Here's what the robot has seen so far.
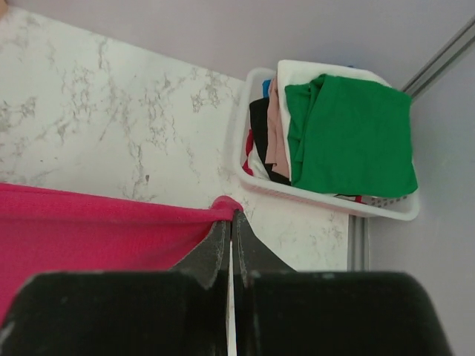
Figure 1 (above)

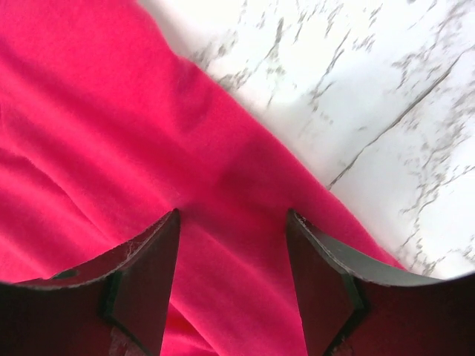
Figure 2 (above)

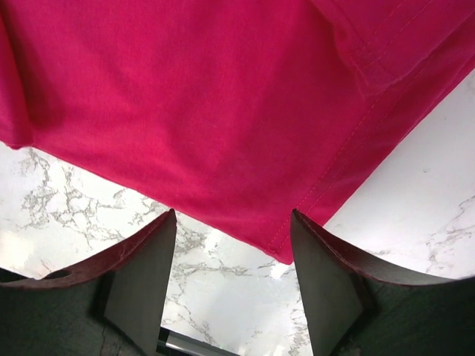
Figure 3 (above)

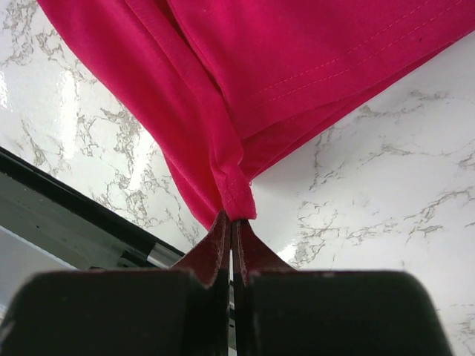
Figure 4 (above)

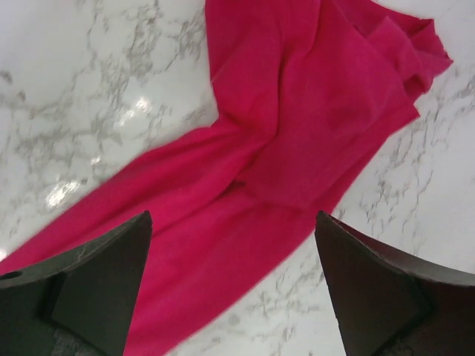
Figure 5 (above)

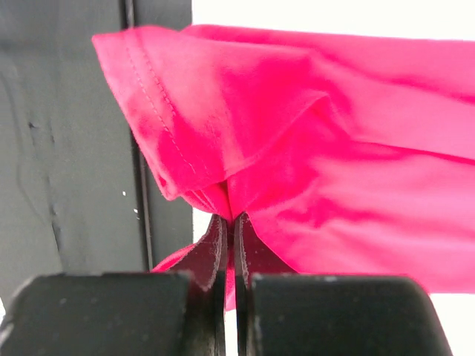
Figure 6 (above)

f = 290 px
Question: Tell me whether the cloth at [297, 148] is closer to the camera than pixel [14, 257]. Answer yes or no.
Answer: Yes

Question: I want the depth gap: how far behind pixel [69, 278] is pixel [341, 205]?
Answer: 0.169 meters

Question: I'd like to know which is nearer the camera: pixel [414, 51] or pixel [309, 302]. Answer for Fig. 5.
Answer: Pixel [414, 51]

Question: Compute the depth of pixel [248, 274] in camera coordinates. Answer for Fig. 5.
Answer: 0.292 meters

